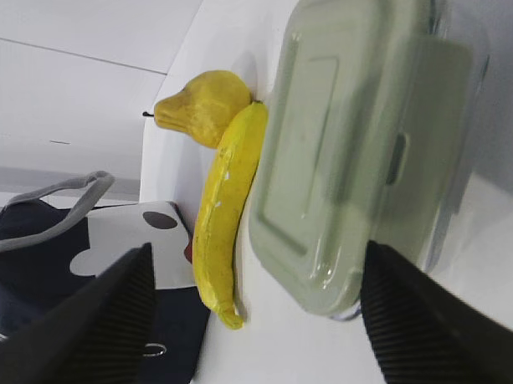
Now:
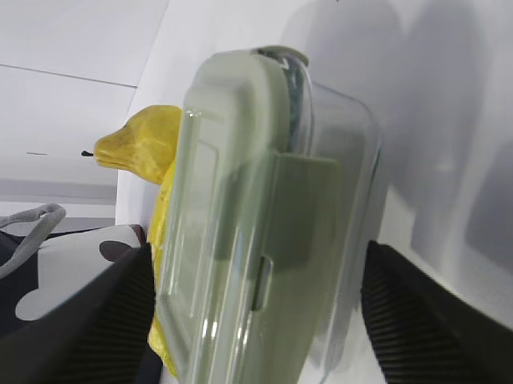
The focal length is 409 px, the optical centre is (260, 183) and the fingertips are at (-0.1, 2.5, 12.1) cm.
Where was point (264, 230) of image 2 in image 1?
[404, 108]
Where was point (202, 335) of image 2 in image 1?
[328, 218]
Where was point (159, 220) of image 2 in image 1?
[217, 178]
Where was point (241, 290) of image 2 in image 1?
[378, 166]
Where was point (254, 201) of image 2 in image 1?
[395, 83]
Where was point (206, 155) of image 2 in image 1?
[321, 66]
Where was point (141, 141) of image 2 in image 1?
[201, 102]
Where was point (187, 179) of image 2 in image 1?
[289, 100]
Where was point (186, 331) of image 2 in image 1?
[296, 232]
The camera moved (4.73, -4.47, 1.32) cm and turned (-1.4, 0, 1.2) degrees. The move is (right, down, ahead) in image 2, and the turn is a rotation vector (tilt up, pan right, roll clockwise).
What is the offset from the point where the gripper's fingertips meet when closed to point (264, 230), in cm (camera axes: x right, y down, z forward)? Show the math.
Match in image 1: (404, 108)
Lens distortion: small
Corrected for the turn = (404, 108) rotated by (1.4, 0, -1.2) degrees = (403, 95)
Parallax in x = 403 − 264 = 139 px
Pixels from centre = 403 − 260 = 143 px
Depth = (focal length × move right − pixels from centre × move ahead) / parallax = (409 × 4.73 − 143 × 1.32) / 139 = (1934.57 − 188.76) / 139 = 1745.81 / 139 = 12.6 cm
Right of the camera = (x − centre x) × depth / focal length = (264 − 260) × 12.6 / 409 = 0.1 cm
Down from the camera = (y − centre y) × depth / focal length = (230 − 183) × 12.6 / 409 = 1.4 cm
Offset = (right, down, depth) − fingertips = (0.1, 1.4, 12.6) − (-0.1, 2.5, 12.1) = (0.2, -1.1, 0.5) cm
If I closed now, would that point be between the fingertips? maybe
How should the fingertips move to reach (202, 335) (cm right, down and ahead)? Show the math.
Match in image 1: (328, 218)
Lens distortion: small
Corrected for the turn = (328, 218) rotated by (1.4, 0, -1.2) degrees = (328, 207)
Parallax in y = 207 − 335 = -128 px
Pixels from centre = 207 − 183 = 24 px
Depth = (focal length × move down − pixels from centre × move ahead) / parallax = (409 × (-4.47) − 24 × 1.32) / (-128) = (-1828.23 − 31.68) / (-128) = -1859.91 / (-128) = 14.5 cm
Right of the camera = (x − centre x) × depth / focal length = (202 − 260) × 14.5 / 409 = -2.1 cm
Down from the camera = (y − centre y) × depth / focal length = (335 − 183) × 14.5 / 409 = 5.4 cm
Offset = (right, down, depth) − fingertips = (-2.1, 5.4, 14.5) − (-0.1, 2.5, 12.1) = (-2.0, 2.9, 2.4) cm
If I closed now, would that point be between the fingertips? no
